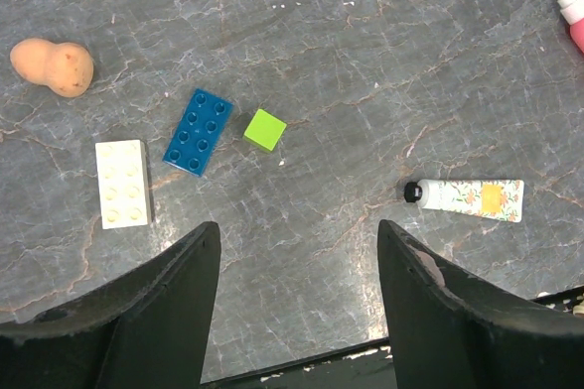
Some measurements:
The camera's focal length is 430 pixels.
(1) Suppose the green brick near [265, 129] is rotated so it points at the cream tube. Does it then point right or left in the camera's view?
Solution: right
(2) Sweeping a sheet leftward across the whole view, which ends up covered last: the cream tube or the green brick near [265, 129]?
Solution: the green brick
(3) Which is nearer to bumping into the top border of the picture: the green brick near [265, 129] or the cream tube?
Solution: the green brick
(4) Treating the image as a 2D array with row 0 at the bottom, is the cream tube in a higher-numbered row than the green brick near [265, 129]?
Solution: no
